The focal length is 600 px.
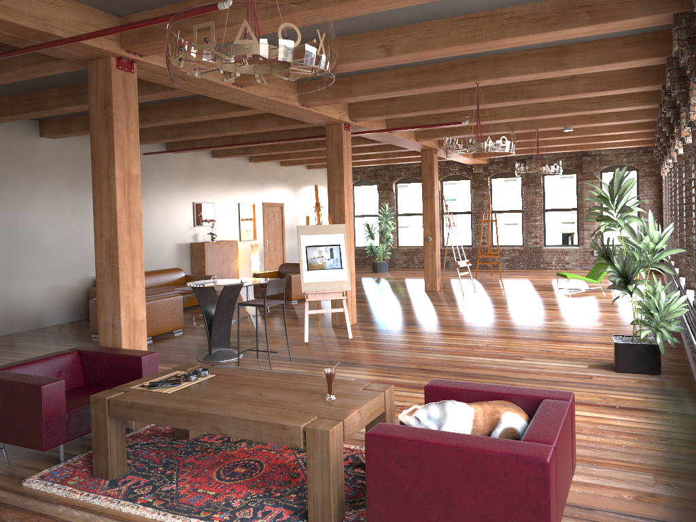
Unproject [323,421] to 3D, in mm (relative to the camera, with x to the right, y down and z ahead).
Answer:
(-130, 1016, 3244)

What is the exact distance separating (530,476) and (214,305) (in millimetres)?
5389

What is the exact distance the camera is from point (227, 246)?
1366 centimetres

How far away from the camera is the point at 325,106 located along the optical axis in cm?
834

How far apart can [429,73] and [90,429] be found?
5.02m

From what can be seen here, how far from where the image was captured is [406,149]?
43.6 feet

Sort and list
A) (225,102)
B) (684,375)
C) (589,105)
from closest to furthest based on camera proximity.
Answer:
1. (684,375)
2. (225,102)
3. (589,105)

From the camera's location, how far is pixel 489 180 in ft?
57.3

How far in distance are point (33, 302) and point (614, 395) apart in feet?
28.4

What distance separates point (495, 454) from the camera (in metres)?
2.65

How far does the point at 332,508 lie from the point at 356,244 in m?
16.4

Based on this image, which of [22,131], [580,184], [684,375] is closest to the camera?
[684,375]

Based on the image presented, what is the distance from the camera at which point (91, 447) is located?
4463mm

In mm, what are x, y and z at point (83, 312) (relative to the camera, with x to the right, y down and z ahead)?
(-4657, 1396, 10620)

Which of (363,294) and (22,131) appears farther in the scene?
(363,294)

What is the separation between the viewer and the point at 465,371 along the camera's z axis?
20.7ft

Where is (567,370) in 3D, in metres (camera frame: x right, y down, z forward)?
(2.27, 1.42, 6.23)

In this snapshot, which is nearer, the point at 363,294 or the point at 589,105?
the point at 589,105

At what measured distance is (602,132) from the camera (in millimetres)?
11537

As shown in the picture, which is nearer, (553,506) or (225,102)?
(553,506)

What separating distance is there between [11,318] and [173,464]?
6725mm

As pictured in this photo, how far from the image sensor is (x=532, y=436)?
2.83 m

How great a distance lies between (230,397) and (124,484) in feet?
2.86
